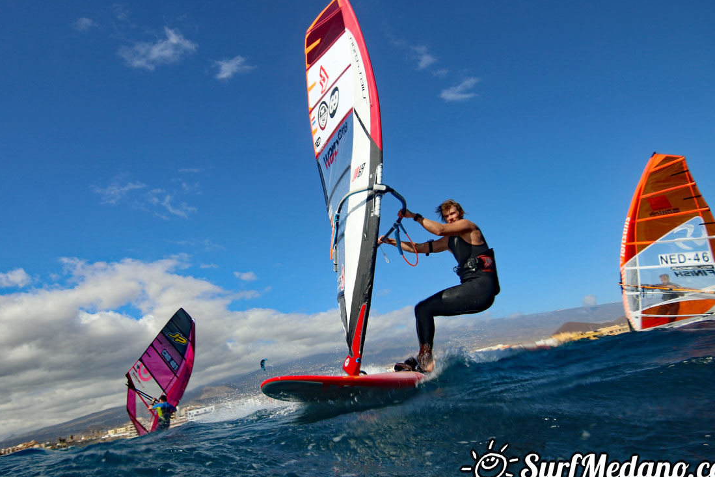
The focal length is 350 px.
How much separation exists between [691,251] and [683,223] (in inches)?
38.7

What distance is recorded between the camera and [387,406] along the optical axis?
4242mm

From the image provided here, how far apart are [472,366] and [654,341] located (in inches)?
133

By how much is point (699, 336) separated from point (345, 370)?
6546 mm

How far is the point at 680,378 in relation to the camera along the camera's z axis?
3.40 m

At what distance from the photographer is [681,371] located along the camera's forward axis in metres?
3.58

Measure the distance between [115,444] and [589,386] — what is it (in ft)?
22.9

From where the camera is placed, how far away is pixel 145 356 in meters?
16.4

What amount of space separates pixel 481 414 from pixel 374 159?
11.9ft

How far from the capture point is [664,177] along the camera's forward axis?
11.9m

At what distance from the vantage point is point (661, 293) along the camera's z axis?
12.2 meters

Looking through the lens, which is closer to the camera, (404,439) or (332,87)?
(404,439)

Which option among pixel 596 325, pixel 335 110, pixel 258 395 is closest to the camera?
pixel 335 110

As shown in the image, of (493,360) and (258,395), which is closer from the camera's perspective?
(493,360)

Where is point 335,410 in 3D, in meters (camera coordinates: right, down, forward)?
(-0.29, 2.28, 4.59)

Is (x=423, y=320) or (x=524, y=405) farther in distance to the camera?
(x=423, y=320)

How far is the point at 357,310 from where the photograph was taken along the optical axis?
5.02 metres

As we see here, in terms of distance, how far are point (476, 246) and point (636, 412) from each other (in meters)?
2.70

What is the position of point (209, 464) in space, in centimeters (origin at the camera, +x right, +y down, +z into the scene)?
(-137, 210, 324)

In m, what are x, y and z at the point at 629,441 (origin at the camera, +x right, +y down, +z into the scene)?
(1.83, 1.36, 2.27)

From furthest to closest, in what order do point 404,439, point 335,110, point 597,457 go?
point 335,110, point 404,439, point 597,457

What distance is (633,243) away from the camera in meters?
12.5

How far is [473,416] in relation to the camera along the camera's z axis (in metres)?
3.18
